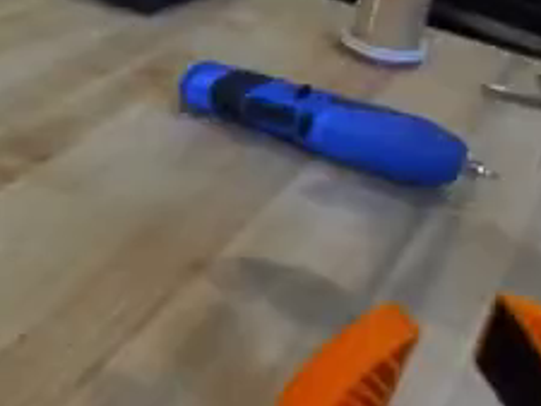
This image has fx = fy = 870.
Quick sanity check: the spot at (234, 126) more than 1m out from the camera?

nope

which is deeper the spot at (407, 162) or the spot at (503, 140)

The spot at (503, 140).

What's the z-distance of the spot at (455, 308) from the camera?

It's 0.530m away.

